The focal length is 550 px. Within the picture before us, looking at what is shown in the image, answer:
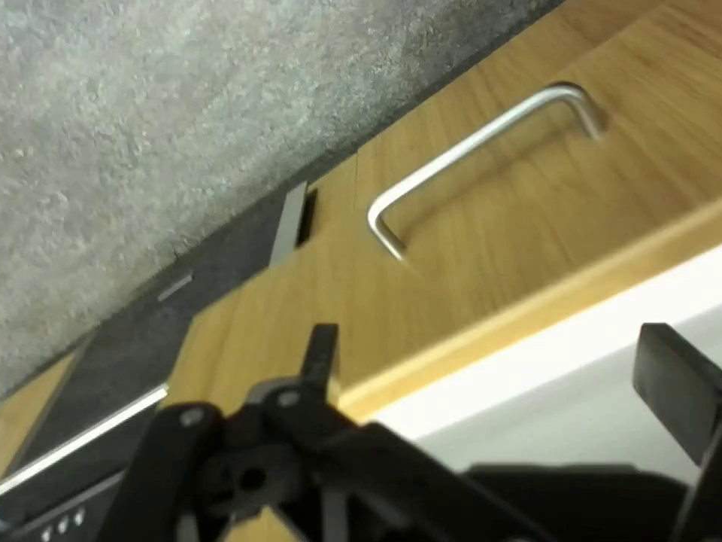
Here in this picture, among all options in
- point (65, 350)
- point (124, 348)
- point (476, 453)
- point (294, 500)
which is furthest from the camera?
point (65, 350)

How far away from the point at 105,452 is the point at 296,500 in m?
0.653

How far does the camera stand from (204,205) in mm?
1099

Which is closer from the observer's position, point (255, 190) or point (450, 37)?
point (450, 37)

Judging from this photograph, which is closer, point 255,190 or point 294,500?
point 294,500

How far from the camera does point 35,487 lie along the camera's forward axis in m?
0.718

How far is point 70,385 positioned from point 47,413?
6.5 centimetres

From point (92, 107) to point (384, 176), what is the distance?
1.894 ft

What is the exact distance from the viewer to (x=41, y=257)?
1205 mm

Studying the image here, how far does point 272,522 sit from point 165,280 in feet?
2.319

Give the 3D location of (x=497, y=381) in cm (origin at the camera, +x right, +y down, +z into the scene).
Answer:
(9.6, 7.8, 38.5)

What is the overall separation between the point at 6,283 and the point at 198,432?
1.386 m

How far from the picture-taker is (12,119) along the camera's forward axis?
1.009m

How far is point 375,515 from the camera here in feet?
0.282

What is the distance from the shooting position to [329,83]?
0.949 m

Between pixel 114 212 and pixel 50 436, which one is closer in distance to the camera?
pixel 50 436

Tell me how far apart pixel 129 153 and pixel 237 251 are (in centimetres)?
34.6

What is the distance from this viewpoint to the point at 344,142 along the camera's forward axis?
101.3 cm

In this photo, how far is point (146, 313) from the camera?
0.943 m

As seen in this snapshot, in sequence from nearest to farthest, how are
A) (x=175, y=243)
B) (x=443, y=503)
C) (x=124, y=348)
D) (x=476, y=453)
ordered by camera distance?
(x=443, y=503)
(x=476, y=453)
(x=124, y=348)
(x=175, y=243)

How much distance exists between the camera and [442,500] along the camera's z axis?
0.260 ft

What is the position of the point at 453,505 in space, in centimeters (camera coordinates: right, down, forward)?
(1.3, 3.3, 7.7)

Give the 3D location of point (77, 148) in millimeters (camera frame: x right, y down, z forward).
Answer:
(-523, -226, 1037)
